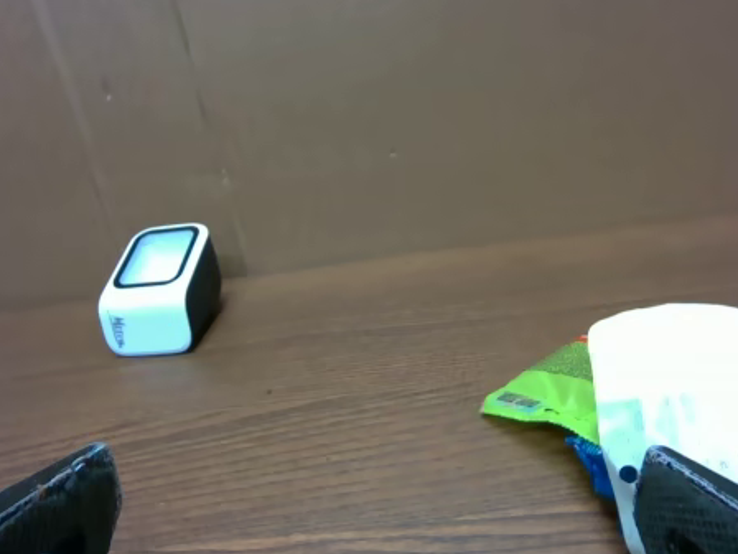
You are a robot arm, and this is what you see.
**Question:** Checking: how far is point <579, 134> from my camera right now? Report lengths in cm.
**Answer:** approx. 57.1 cm

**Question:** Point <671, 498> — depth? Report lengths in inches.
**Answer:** approx. 3.3 in

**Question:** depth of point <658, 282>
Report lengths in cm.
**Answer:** approx. 48.8 cm

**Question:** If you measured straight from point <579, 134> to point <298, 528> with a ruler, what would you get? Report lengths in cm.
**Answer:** approx. 47.9 cm

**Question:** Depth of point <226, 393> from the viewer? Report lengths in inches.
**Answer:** approx. 17.3 in

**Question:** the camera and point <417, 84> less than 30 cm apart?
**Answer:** no

